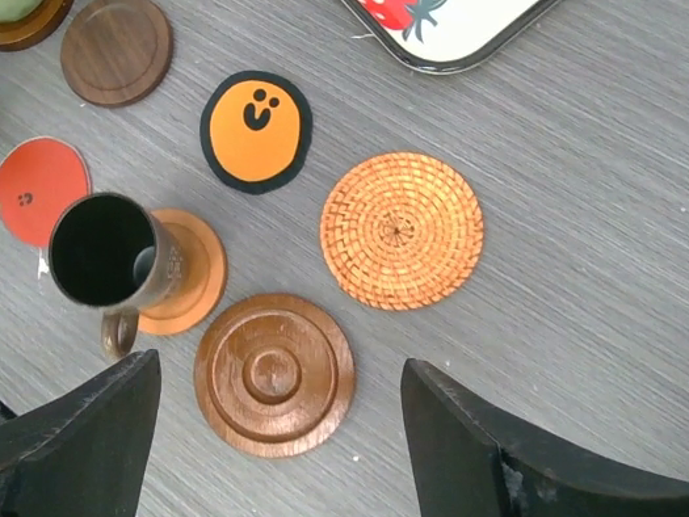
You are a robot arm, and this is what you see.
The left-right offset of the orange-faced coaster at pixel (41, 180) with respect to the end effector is 7.3 inches left.
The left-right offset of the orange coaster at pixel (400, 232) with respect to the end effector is 3.1 inches right.
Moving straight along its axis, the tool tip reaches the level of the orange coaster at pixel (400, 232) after 7.7 inches.
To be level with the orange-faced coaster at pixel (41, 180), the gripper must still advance 10.5 inches.
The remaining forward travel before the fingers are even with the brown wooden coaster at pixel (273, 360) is 5.2 inches.
